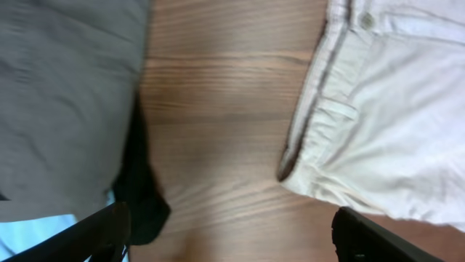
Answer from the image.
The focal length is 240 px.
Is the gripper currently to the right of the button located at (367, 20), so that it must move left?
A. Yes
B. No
B
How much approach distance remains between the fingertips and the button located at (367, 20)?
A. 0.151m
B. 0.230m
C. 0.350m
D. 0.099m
B
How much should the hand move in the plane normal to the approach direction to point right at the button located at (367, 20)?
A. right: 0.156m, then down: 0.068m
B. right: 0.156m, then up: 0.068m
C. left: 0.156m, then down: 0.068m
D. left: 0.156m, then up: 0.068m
B
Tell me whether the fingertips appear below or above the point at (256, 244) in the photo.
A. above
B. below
A
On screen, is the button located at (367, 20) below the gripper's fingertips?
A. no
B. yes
A
